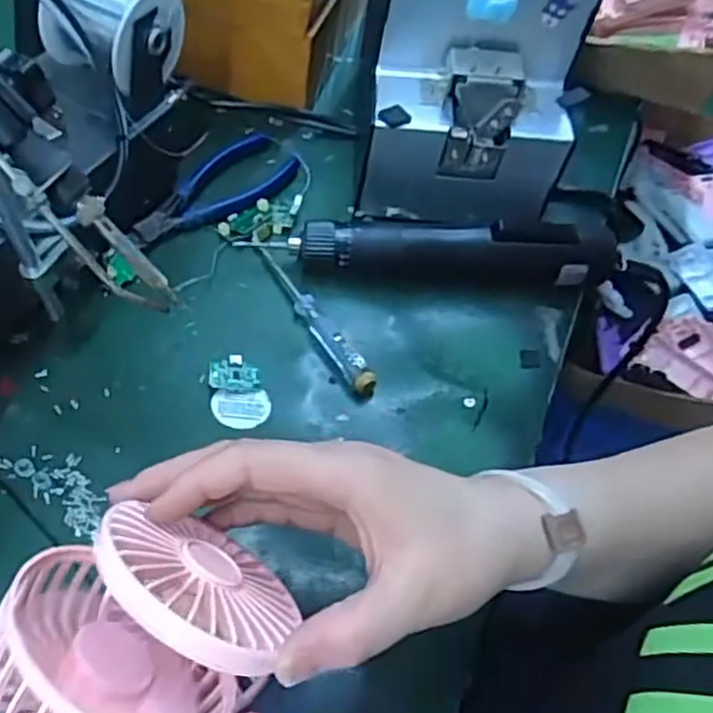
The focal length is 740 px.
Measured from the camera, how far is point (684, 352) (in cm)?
86.0

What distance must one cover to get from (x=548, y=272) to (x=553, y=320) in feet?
0.101

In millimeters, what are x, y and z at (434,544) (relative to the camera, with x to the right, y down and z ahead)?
(28, 71, 283)

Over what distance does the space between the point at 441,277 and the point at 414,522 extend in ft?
0.804

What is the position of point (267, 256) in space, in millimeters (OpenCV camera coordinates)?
(-61, -65, 489)

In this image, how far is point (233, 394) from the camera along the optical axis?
428 millimetres

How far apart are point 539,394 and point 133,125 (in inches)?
11.67

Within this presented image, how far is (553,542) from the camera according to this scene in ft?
1.022

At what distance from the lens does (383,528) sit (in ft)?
0.917

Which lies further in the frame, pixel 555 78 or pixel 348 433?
pixel 555 78

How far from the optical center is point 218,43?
543 mm

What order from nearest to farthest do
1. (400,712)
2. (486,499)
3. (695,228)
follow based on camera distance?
(486,499) → (400,712) → (695,228)

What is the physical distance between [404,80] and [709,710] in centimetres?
38.6

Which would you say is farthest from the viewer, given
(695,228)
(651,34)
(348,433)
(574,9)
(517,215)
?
(695,228)

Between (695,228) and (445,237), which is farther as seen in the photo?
(695,228)

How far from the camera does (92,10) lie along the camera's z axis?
0.433m

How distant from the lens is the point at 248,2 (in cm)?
51.0

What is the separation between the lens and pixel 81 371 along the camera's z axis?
1.386 ft

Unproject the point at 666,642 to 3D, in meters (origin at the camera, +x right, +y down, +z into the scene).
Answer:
(0.107, 0.102, 0.277)

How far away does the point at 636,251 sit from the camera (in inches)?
37.14

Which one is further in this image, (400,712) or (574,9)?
(574,9)

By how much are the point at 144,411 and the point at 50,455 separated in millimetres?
58

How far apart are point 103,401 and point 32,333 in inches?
2.75
